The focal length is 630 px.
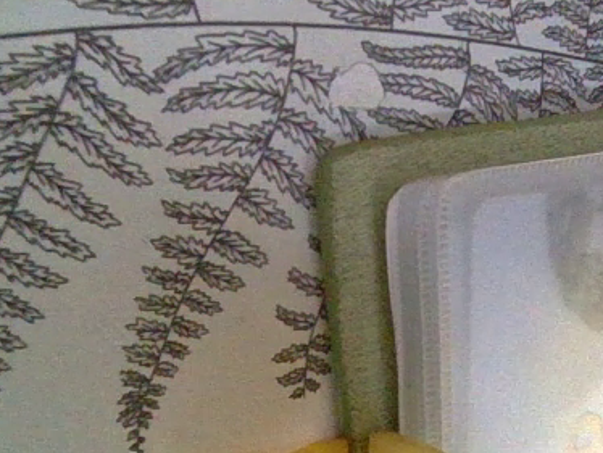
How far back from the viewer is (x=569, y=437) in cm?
10.0

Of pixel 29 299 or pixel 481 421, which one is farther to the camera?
pixel 481 421

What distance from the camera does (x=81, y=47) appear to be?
68mm

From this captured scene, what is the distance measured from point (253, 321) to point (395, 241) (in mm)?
21

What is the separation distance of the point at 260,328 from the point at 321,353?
10mm

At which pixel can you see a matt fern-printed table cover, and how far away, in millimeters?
(68,91), 69 millimeters

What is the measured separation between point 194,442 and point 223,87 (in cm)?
4.6

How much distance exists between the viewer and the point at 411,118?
0.084 metres

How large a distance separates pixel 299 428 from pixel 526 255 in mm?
41

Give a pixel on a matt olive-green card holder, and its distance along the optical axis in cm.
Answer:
(358, 286), 8.4 cm

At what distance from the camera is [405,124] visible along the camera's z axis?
84 millimetres

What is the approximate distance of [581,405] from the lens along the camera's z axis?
9.9cm

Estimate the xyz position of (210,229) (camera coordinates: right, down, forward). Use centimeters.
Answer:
(-1.1, 0.0, 7.8)

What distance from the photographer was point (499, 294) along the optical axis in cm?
9.0

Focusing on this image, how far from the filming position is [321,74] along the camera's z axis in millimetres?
78

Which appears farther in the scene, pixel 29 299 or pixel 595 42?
pixel 595 42

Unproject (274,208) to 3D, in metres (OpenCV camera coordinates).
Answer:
(-0.003, -0.002, 0.080)

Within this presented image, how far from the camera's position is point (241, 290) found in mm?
81
